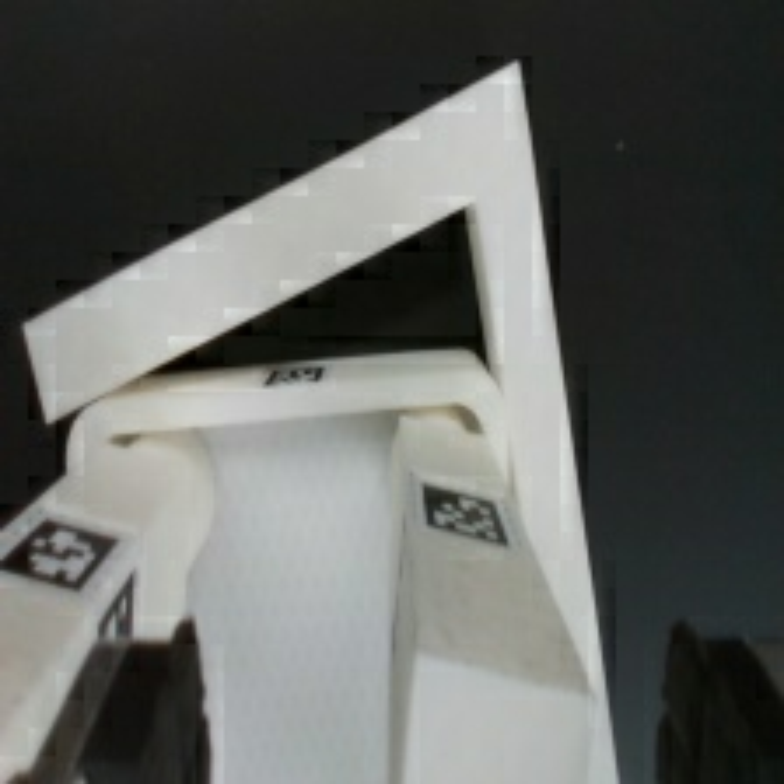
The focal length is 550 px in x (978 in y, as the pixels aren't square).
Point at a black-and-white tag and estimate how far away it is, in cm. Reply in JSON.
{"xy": [54, 554], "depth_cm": 14.5}
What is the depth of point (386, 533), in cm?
22.3
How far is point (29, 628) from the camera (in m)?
0.126
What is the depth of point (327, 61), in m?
0.205
